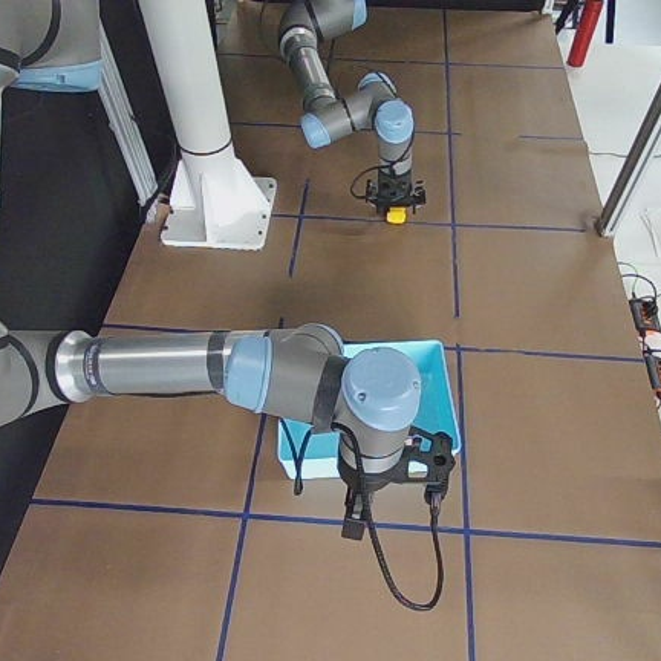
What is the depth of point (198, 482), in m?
1.059
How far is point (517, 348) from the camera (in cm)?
123.8
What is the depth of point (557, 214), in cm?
149.5
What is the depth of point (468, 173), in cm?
158.3
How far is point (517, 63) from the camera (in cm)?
194.3
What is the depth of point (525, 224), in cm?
146.7
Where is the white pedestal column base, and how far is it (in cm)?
(214, 199), 137.3 cm
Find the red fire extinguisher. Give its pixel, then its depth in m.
(585, 28), 2.014 m
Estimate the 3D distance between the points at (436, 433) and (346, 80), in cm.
87.8
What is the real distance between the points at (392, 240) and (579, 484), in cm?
72.4
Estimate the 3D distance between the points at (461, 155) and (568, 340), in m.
0.691
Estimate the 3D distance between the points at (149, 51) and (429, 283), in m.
0.765
